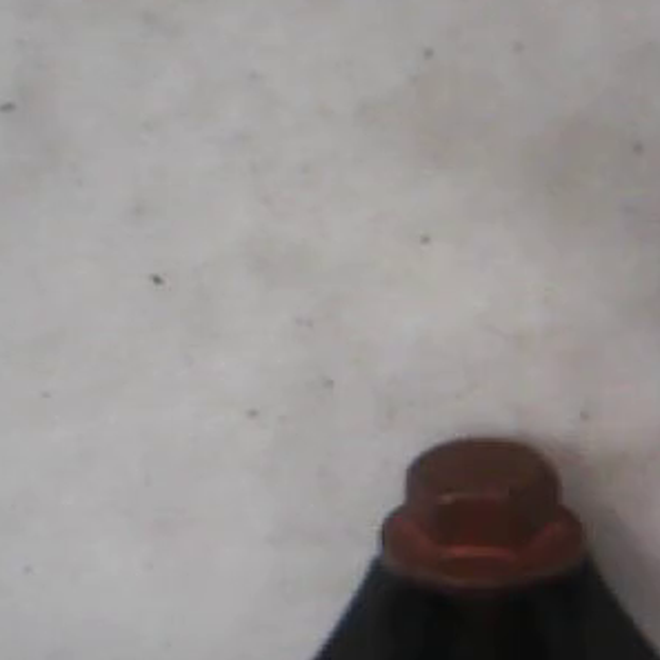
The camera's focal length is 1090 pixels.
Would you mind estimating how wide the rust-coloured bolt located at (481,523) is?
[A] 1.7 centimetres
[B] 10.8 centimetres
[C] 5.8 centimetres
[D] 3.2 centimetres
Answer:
[A] 1.7 centimetres
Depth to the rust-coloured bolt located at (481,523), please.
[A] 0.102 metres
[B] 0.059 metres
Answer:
[A] 0.102 metres
